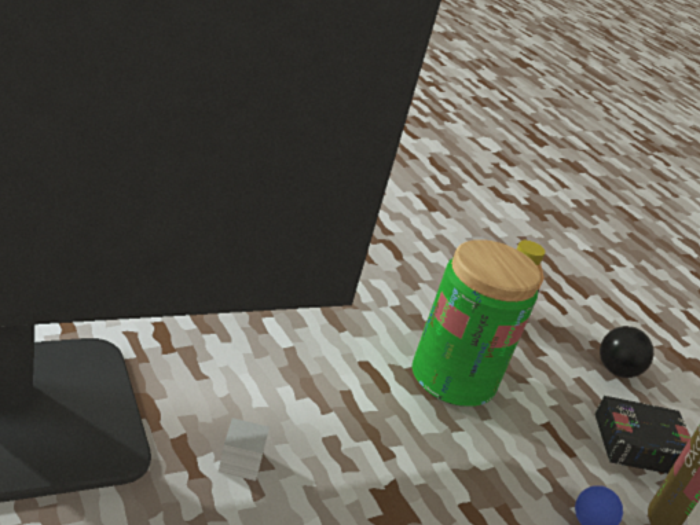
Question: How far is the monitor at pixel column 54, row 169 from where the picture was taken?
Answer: about 57.2 centimetres

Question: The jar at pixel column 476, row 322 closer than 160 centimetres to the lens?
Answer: yes

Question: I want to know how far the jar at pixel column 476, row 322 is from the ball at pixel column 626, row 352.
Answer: about 22.4 centimetres

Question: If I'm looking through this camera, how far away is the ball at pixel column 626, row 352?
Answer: about 90.2 centimetres

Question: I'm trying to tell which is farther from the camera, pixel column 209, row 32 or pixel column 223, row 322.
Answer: pixel column 223, row 322

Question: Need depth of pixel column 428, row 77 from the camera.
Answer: about 160.6 centimetres

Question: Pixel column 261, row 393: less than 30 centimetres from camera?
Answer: no

